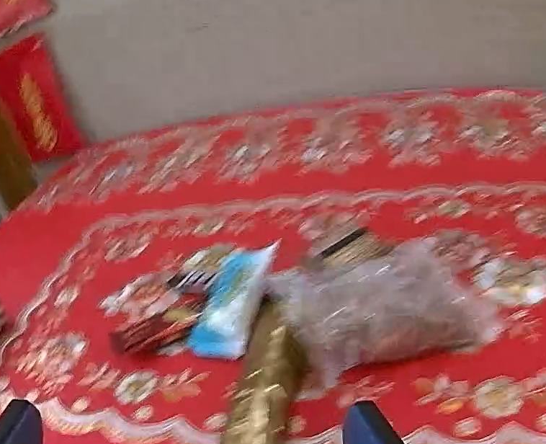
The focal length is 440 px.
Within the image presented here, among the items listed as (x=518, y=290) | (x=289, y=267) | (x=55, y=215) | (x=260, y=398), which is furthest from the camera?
(x=55, y=215)

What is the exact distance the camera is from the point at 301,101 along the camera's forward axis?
71.3cm

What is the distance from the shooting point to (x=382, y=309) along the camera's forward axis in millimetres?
246

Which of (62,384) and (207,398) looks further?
(62,384)

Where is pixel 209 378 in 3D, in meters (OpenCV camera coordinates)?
(-0.040, 0.102, 0.274)

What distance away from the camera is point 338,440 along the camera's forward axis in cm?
22.0

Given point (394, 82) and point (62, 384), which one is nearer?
point (62, 384)

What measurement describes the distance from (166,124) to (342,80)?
32.0cm

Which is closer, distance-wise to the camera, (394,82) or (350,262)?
(350,262)

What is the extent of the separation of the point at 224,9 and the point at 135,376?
1.897 feet

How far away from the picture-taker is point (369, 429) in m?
0.097

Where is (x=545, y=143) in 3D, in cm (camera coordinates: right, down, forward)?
(32.9, -10.3, 45.4)

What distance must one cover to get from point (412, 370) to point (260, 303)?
0.377 ft

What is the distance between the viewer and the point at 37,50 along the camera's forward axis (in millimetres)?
712

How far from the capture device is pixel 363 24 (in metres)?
0.628

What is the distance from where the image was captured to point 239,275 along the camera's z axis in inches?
12.12

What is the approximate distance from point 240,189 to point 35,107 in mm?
554

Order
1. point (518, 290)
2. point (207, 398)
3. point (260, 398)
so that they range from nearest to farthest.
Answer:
point (260, 398), point (207, 398), point (518, 290)

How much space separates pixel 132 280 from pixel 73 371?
0.109 meters

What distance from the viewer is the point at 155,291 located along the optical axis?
1.200 feet

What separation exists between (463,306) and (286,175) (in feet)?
0.926

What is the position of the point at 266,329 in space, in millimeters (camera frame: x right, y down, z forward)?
(-3, 66, 271)

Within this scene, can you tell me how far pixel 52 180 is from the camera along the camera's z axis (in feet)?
2.301
